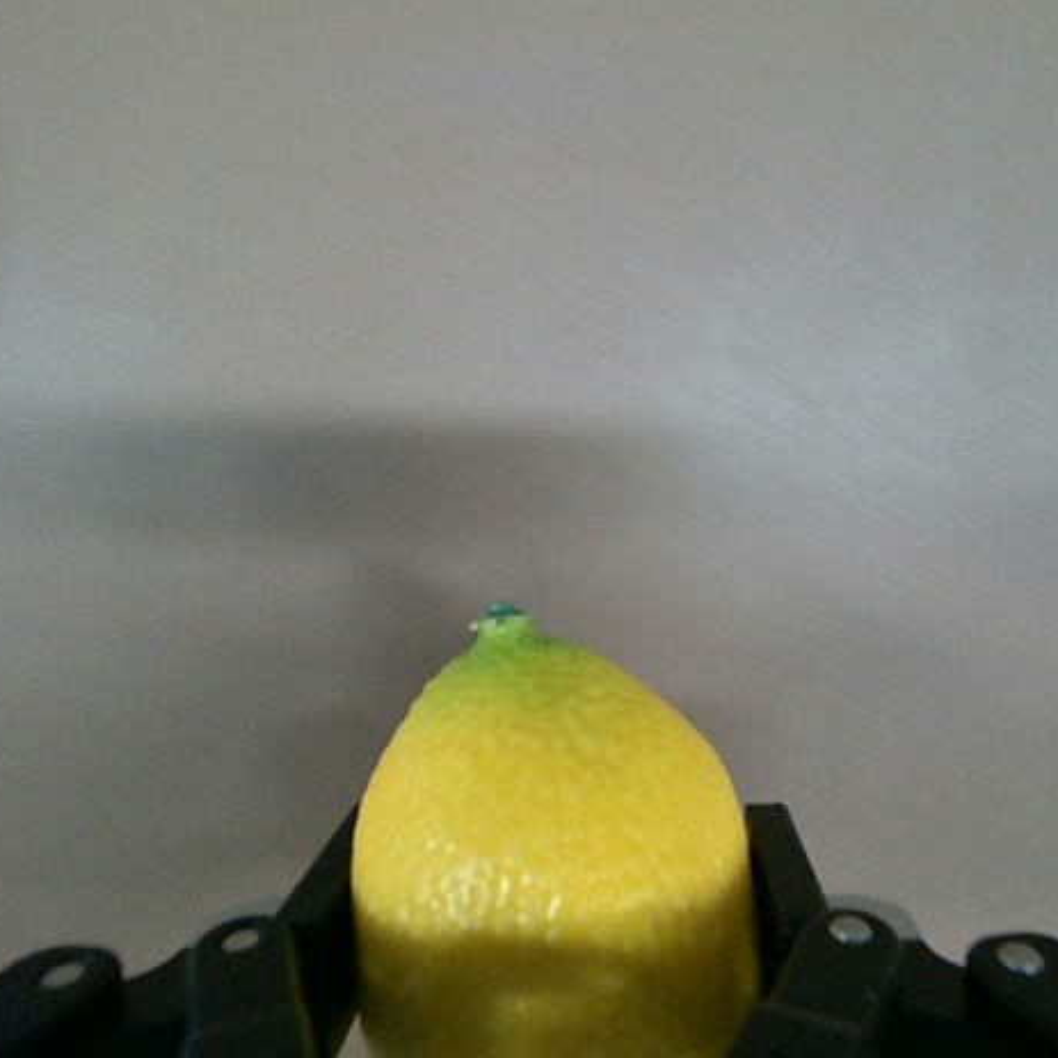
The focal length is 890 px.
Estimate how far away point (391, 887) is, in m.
0.12
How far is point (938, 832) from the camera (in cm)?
24.2
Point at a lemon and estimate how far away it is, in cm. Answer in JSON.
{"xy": [549, 876], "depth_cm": 11.8}
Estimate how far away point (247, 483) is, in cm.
23.2
